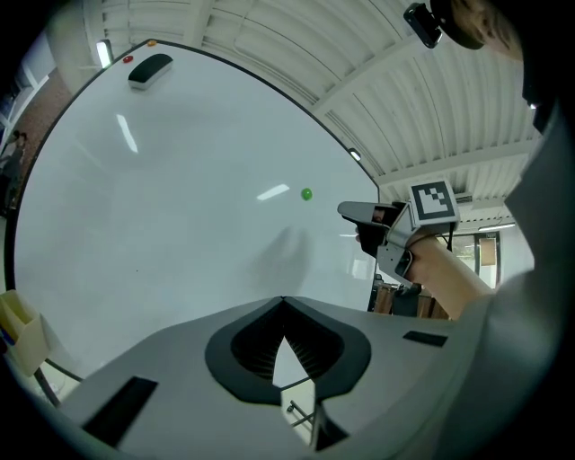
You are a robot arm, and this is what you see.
[request] Please verify whether the lens is less than 740mm from the spot at <288, 243>.
[reply] yes
[request] Find the depth of the spot at <353, 172>. Roughly is fine.
[reply] approximately 521mm
[request] How far apart, point to point, are the spot at <403, 242> and the magnet at <306, 193>? Roughly is fine.
[reply] approximately 249mm
[request] The spot at <265, 151>: more than 100mm from the lens or not?
[reply] yes
[request] Which one is closer up, the spot at <362, 283> or the magnet at <306, 193>?
[reply] the magnet at <306, 193>
